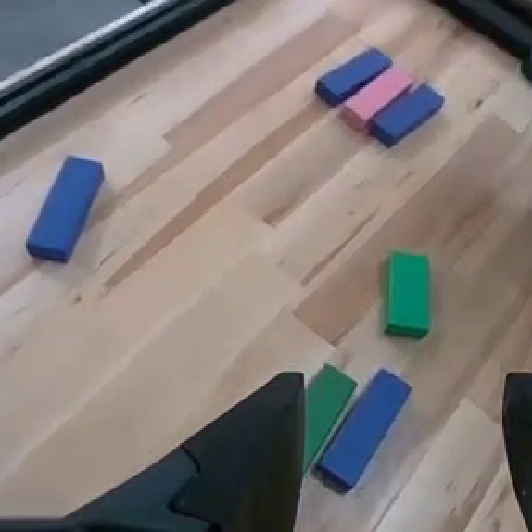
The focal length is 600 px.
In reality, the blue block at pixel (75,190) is 0.028 m wide.
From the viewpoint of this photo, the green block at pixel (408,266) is 0.430 m away.
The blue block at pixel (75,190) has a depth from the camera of 0.396 m.
